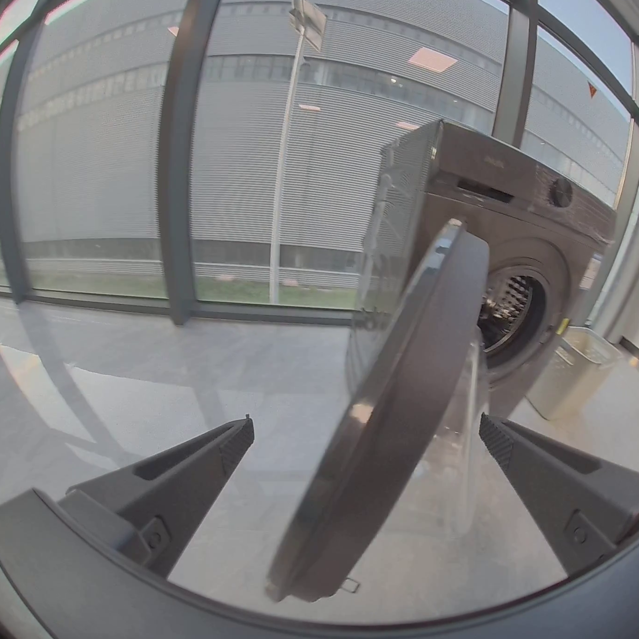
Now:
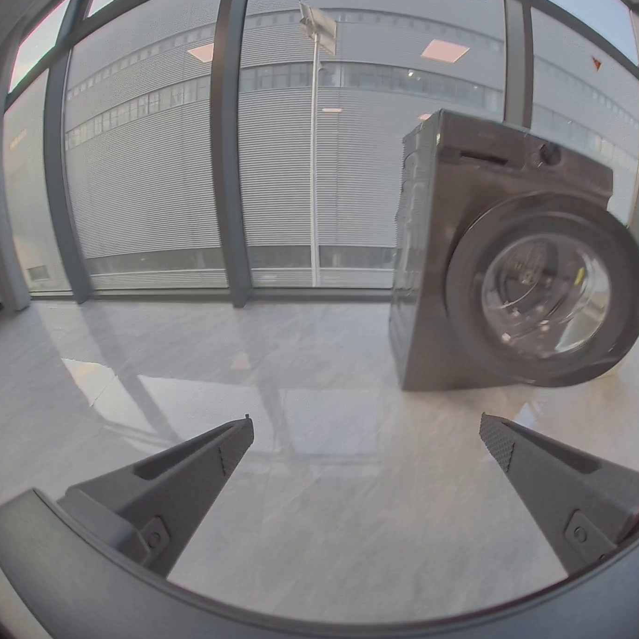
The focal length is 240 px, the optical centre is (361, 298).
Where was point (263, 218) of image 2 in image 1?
[220, 217]
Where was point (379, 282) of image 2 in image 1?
[340, 303]
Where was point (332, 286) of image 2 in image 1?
[287, 305]
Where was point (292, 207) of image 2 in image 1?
[253, 208]
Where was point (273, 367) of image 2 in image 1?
[214, 403]
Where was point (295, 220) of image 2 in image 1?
[255, 224]
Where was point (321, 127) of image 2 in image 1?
[295, 123]
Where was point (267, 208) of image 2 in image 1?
[225, 207]
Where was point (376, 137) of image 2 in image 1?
[350, 141]
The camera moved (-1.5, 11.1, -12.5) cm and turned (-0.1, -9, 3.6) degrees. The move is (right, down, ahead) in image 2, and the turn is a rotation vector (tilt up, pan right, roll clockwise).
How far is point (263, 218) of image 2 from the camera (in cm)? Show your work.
Same point in image 1: (220, 217)
Lens distortion: too large to triangulate
Depth ≈ 120.9 cm
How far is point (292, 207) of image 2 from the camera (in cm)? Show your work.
Same point in image 1: (253, 208)
Lens distortion: too large to triangulate
Depth ≈ 119.4 cm
